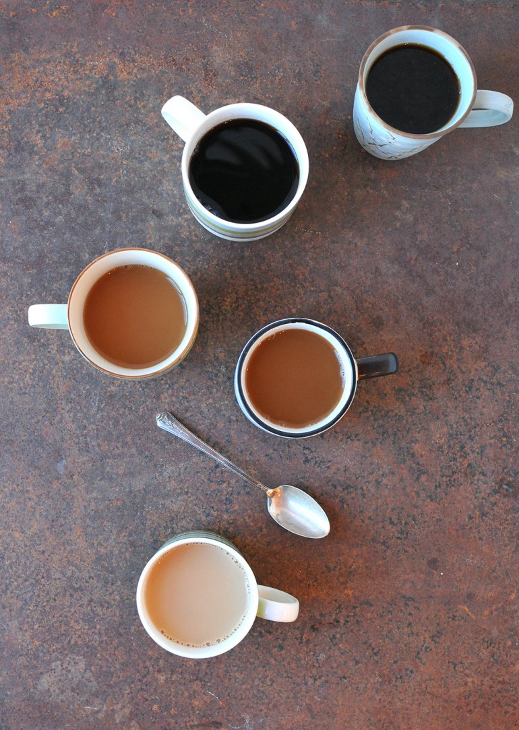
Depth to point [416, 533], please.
50.5 centimetres
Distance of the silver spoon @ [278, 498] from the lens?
49.4 centimetres
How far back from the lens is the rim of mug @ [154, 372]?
44.0 centimetres
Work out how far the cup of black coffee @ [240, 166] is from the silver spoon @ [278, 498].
23.5 centimetres
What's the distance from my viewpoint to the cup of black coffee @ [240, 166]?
45.3 centimetres
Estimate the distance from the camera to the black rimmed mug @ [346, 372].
46.2 centimetres
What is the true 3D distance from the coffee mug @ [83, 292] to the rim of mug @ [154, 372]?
7.2 centimetres
